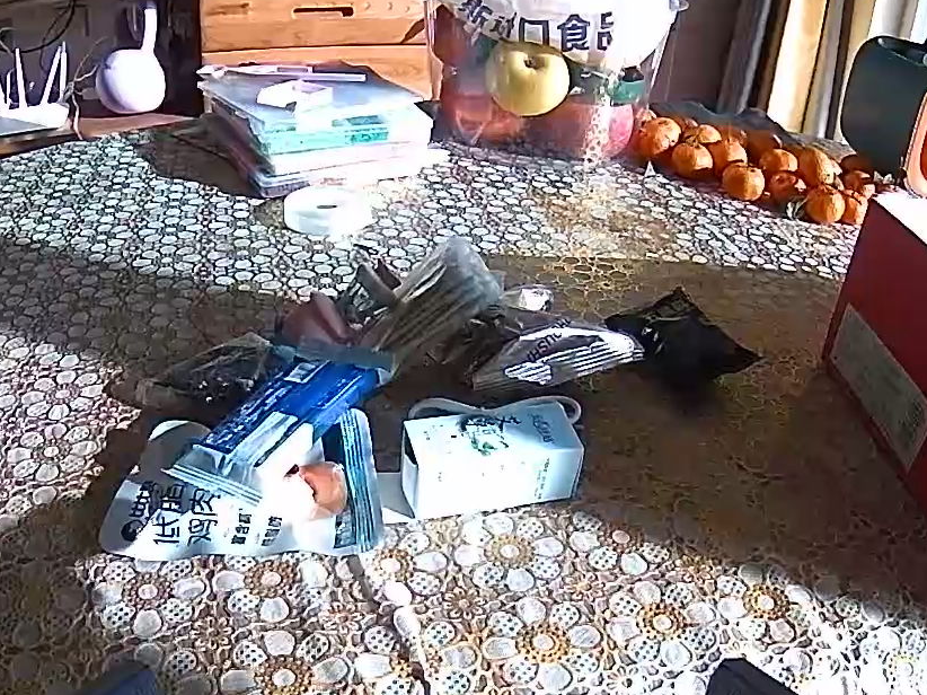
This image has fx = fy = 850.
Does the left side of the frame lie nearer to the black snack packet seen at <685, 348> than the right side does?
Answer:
no
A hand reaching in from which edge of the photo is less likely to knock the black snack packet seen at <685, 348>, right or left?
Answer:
left
